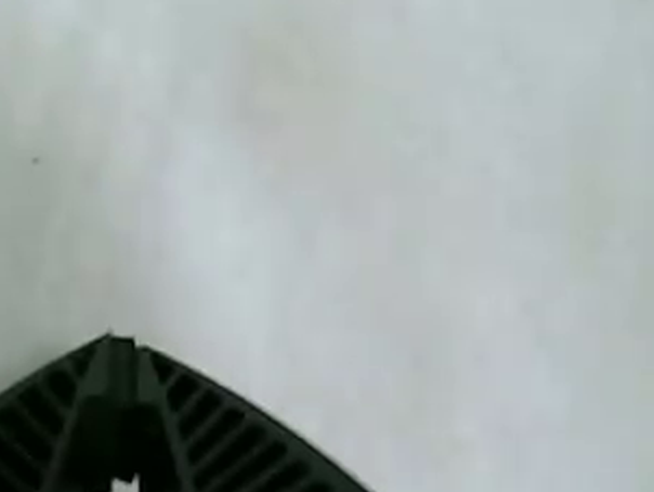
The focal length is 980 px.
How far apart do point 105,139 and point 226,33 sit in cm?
2.1

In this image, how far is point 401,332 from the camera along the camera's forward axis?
0.436 feet

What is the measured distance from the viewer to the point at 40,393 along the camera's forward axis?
11.1 cm

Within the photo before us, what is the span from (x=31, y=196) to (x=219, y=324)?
0.031 metres

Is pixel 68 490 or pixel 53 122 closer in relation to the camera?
pixel 68 490

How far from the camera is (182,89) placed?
0.421 ft

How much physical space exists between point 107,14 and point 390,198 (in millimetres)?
45

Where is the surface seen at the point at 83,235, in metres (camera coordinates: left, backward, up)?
(0.033, -0.130, 0.001)

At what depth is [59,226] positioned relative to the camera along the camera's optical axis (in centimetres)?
12.9

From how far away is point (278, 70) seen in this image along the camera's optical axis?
0.422 ft

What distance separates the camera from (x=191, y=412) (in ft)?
0.362

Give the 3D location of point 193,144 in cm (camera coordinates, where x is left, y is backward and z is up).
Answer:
(1.8, -12.9, 1.4)

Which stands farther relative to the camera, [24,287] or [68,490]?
[24,287]

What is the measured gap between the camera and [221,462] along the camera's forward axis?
104mm

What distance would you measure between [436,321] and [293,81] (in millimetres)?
37

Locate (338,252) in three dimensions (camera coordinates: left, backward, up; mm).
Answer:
(-2, -132, -1)

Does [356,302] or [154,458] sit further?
[356,302]

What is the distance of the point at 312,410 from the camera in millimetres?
133

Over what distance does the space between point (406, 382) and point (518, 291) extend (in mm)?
19

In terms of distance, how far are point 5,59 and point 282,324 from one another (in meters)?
0.052

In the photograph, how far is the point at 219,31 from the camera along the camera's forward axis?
128mm
